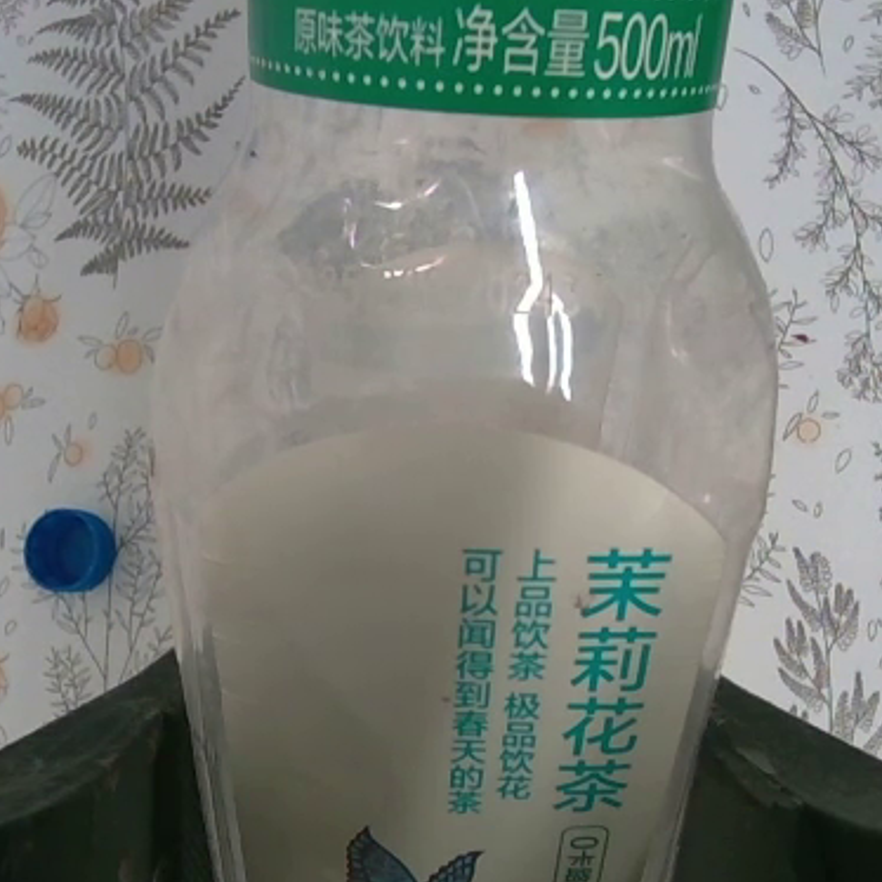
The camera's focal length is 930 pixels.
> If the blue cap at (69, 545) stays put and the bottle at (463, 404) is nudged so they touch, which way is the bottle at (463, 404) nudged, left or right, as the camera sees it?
left
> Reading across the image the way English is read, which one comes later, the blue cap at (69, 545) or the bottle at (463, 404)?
the bottle
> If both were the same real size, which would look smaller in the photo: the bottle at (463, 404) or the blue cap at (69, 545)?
the blue cap
